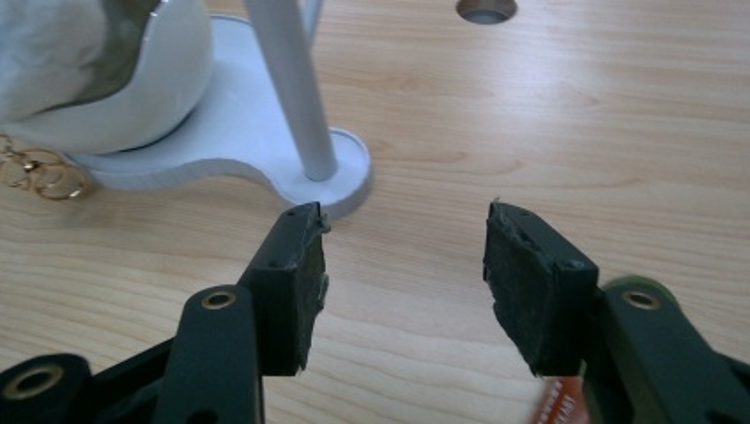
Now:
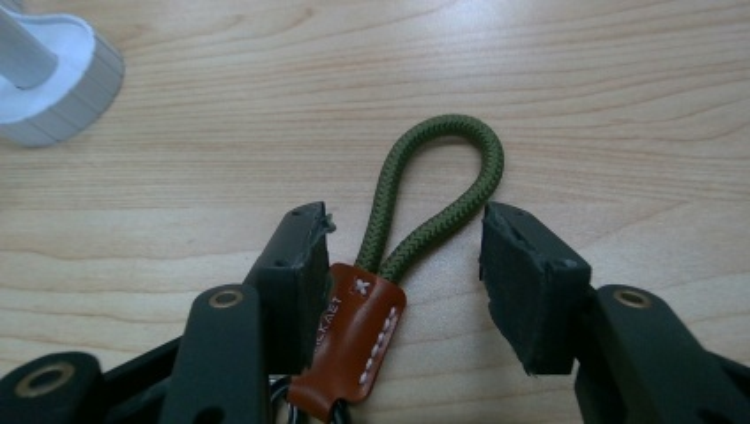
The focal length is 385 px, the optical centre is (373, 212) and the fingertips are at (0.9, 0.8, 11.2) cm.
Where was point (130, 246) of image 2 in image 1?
[389, 318]
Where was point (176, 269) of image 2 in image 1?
[428, 344]
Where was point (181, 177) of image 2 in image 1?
[426, 273]
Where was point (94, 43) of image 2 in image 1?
[369, 159]
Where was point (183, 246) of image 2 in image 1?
[432, 328]
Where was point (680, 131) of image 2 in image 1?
out of view
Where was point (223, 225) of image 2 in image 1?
[462, 318]
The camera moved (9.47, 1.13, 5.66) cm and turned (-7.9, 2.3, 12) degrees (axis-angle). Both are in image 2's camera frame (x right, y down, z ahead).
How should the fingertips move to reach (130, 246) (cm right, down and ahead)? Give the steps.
Match in image 1: (389, 318)
Lens distortion: small
With the camera's turn undone = (389, 318) rotated by (7.9, -2.3, -12) degrees = (389, 259)
Shift in x = 389 - 130 = 259 px
Pixels from centre = 389 - 373 = 16 px
Depth = (focal length × move right - pixels from centre × move ahead) / shift = (385 × 9.47 - 16 × 5.66) / 259 = (3645.95 - 90.56) / 259 = 3555.39 / 259 = 13.7 cm
Right of the camera = (x - centre x) × depth / focal length = (130 - 373) × 13.7 / 385 = -8.6 cm
Down from the camera = (y - centre y) × depth / focal length = (246 - 212) × 13.7 / 385 = 1.2 cm
From the fingertips = (right, down, depth) - fingertips = (-8.6, 1.2, 13.7) - (0.9, 0.8, 11.2) = (-9.5, 0.4, 2.5) cm
Is that point where the fingertips would close? no
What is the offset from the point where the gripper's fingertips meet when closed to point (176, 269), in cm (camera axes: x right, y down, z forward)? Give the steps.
Match in image 1: (428, 344)
Lens distortion: small
With the camera's turn undone = (428, 344) rotated by (7.9, -2.3, -12) degrees = (431, 275)
Shift in x = 431 - 176 = 255 px
Pixels from centre = 431 - 373 = 58 px
Depth = (focal length × move right - pixels from centre × move ahead) / shift = (385 × 9.47 - 58 × 5.66) / 255 = (3645.95 - 328.28) / 255 = 3317.67 / 255 = 13.0 cm
Right of the camera = (x - centre x) × depth / focal length = (176 - 373) × 13.0 / 385 = -6.7 cm
Down from the camera = (y - centre y) × depth / focal length = (269 - 212) × 13.0 / 385 = 1.9 cm
From the fingertips = (right, down, depth) - fingertips = (-6.7, 1.9, 13.0) - (0.9, 0.8, 11.2) = (-7.6, 1.1, 1.8) cm
Is that point where the fingertips would close? no
